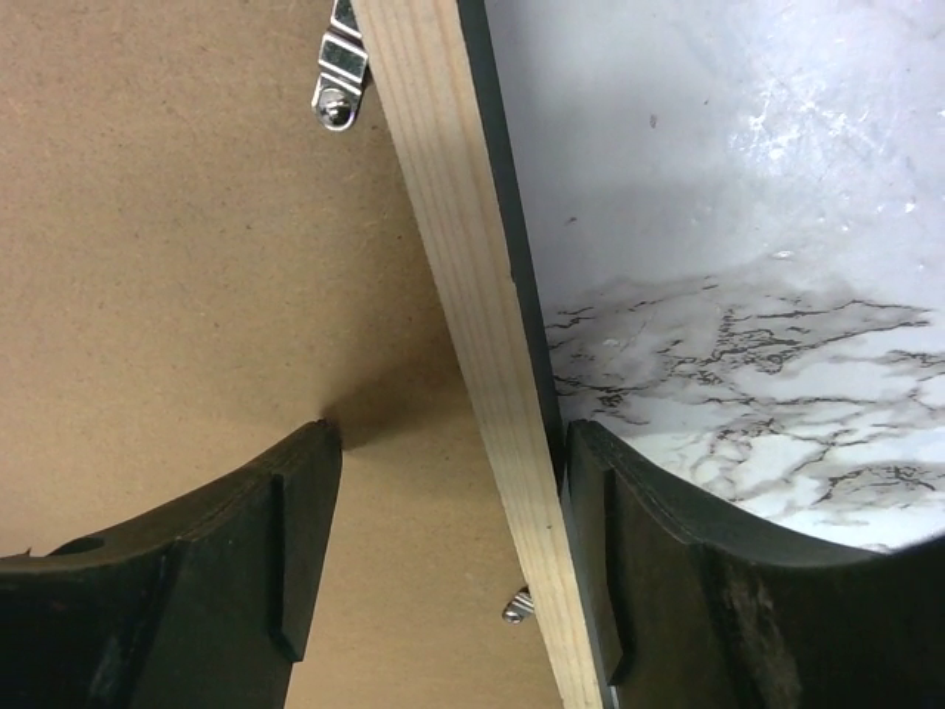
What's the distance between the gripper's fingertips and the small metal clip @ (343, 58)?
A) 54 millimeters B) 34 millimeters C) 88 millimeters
C) 88 millimeters
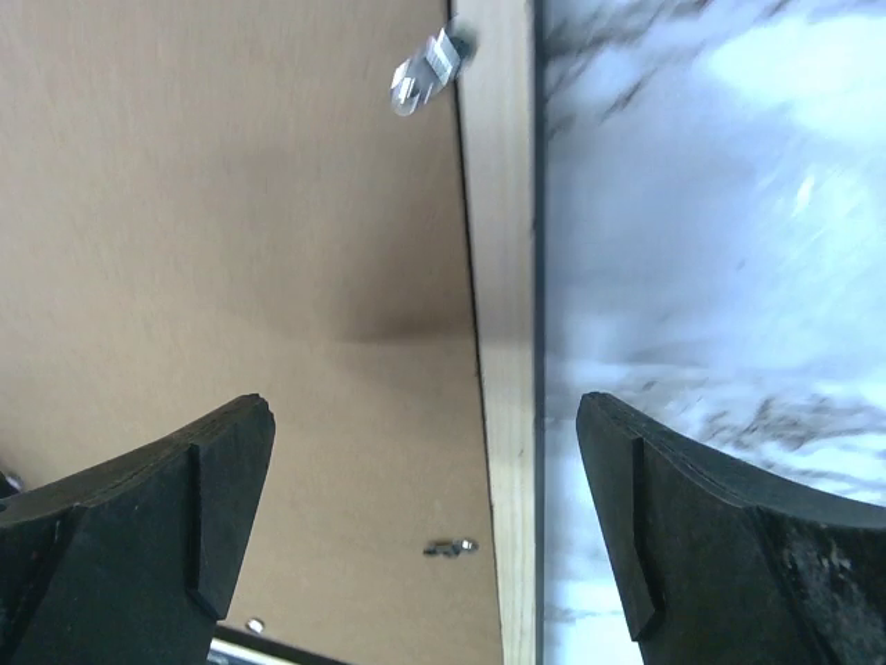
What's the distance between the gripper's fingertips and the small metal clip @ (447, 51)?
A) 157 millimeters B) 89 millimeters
B) 89 millimeters
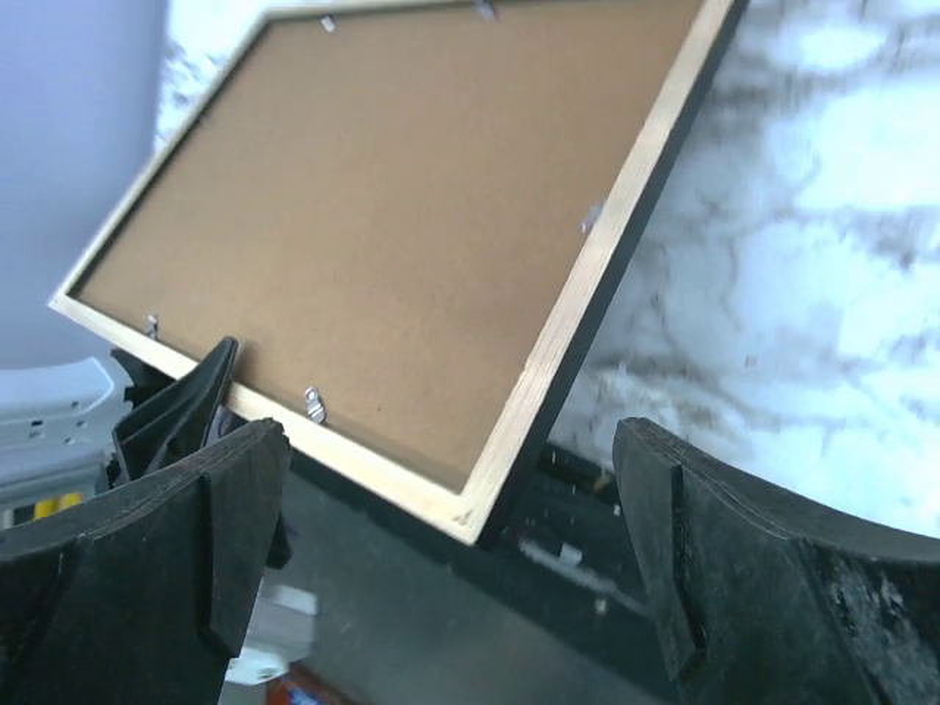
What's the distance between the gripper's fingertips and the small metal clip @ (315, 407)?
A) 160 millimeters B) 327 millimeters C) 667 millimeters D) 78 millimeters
A) 160 millimeters
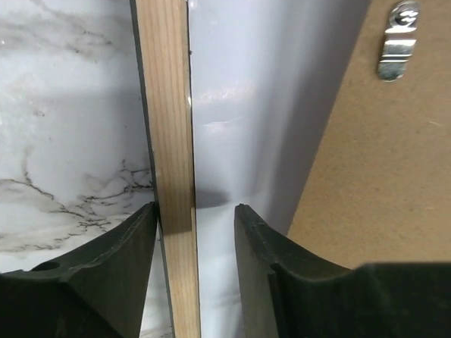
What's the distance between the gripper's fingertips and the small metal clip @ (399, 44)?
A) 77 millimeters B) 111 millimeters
B) 111 millimeters
